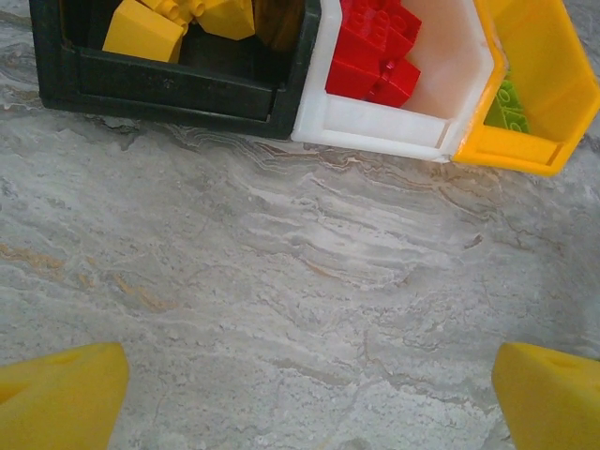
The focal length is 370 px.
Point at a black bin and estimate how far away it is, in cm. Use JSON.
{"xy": [238, 86], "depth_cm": 18.8}
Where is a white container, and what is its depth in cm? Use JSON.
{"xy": [451, 53], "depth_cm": 24.9}
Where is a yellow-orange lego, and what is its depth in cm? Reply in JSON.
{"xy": [141, 33], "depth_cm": 18.8}
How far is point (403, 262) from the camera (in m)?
0.25
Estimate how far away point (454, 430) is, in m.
0.22
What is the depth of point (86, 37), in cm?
20.3
